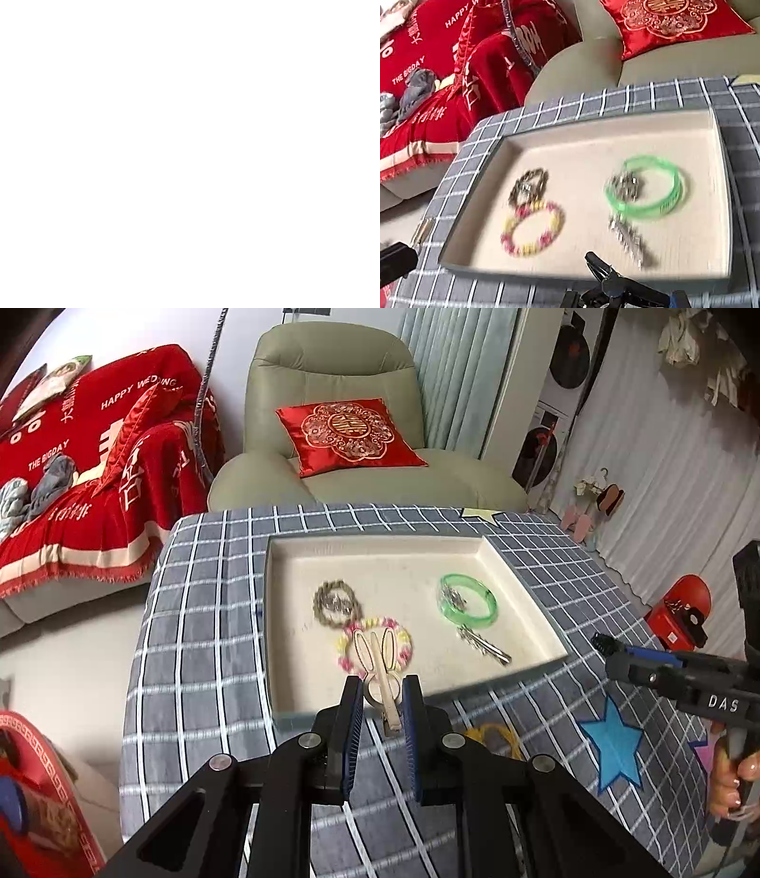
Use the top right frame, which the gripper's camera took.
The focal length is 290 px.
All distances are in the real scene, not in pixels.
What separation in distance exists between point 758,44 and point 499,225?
754mm

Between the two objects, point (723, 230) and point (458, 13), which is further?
point (458, 13)

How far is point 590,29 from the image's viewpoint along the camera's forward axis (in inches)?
44.87

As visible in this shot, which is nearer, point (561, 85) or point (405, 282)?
point (405, 282)

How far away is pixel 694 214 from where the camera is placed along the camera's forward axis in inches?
9.58

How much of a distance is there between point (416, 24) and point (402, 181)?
0.919 meters

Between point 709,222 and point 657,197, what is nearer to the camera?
point 709,222

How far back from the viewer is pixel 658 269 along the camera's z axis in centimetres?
21.7

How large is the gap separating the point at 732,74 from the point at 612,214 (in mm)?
516

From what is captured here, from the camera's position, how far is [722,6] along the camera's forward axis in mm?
772

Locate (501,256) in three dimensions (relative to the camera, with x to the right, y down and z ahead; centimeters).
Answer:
(-7.7, 10.6, 29.5)

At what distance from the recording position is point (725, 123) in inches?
12.82

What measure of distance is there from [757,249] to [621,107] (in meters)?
0.288

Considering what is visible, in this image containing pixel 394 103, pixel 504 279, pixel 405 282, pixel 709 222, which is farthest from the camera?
pixel 394 103

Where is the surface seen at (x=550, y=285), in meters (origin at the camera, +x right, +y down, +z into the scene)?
(-0.020, 0.113, 0.238)

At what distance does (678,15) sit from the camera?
0.790 metres

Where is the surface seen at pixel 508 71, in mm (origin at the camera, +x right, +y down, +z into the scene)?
(-208, -282, 940)

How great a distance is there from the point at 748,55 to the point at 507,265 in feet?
2.288

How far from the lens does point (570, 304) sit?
0.312 ft

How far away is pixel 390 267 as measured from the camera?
0.555ft

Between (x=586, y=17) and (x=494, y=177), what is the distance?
3.154 feet

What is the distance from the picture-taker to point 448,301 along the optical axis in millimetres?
283

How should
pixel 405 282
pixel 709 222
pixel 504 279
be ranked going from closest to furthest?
1. pixel 709 222
2. pixel 504 279
3. pixel 405 282
